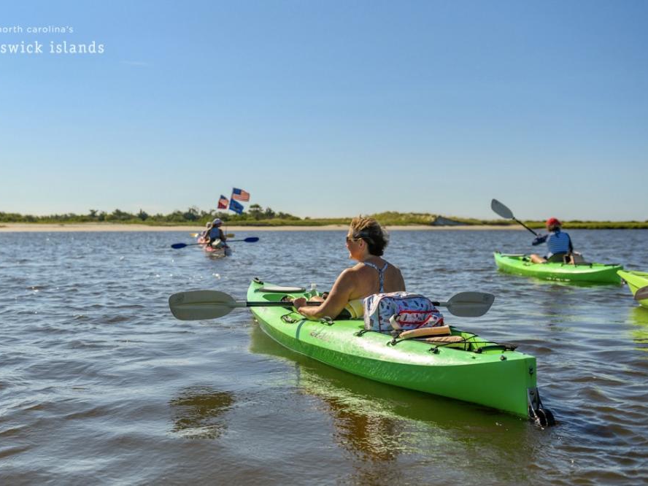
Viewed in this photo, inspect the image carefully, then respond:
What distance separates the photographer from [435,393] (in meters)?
5.12

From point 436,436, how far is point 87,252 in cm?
2718

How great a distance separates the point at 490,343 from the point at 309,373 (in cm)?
209

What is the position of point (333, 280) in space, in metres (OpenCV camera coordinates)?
(0.24, 1.01, 15.73)

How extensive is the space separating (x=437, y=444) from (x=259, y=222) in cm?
7288

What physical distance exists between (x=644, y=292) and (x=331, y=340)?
6424 millimetres

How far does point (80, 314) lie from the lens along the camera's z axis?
31.8ft

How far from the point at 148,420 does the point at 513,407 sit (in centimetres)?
290

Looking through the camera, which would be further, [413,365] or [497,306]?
[497,306]

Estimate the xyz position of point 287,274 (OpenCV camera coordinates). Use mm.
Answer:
(-1054, 926, 17087)

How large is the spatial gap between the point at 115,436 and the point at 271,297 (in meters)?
4.74

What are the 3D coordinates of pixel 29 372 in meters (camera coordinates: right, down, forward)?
(-3.07, 1.35, 6.05)

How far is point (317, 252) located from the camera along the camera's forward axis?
29704mm

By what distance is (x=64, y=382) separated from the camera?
575 cm

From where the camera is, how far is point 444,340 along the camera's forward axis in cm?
517

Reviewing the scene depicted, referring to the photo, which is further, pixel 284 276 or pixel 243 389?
pixel 284 276

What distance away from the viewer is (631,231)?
77577mm

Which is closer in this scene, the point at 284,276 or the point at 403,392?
the point at 403,392

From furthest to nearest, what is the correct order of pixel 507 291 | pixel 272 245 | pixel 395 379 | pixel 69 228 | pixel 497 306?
pixel 69 228, pixel 272 245, pixel 507 291, pixel 497 306, pixel 395 379

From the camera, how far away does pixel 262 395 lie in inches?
216

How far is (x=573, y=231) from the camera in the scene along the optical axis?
78.9m

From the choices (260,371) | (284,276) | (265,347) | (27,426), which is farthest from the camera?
(284,276)

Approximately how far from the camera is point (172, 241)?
4263 centimetres
